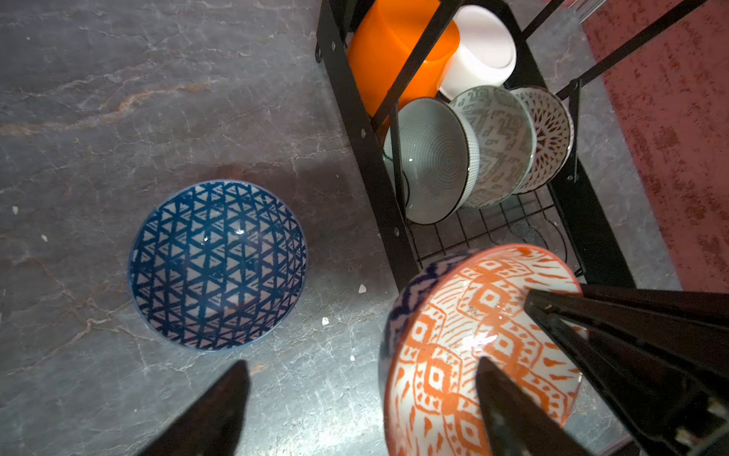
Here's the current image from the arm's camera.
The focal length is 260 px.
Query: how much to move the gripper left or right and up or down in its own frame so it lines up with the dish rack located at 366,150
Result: Right 0.8 cm, up 3.7 cm.
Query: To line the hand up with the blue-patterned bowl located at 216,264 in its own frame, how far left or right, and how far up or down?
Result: Left 12.5 cm, down 4.2 cm.
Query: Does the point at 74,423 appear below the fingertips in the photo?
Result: Yes.
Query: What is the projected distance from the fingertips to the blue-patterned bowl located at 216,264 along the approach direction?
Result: 12.9 cm.
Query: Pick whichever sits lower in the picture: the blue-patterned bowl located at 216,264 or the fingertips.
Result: The fingertips.
